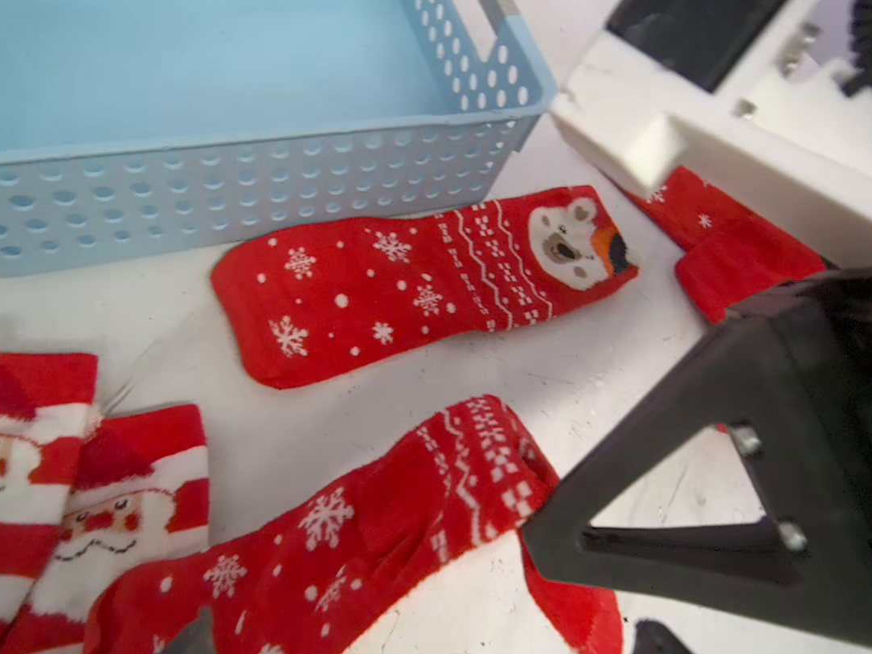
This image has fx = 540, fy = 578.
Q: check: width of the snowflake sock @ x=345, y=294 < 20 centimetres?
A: yes
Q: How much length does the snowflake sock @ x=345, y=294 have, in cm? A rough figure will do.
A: 24 centimetres
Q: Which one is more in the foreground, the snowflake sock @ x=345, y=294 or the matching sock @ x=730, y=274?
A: the snowflake sock
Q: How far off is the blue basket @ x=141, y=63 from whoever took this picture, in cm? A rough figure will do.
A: 33 centimetres
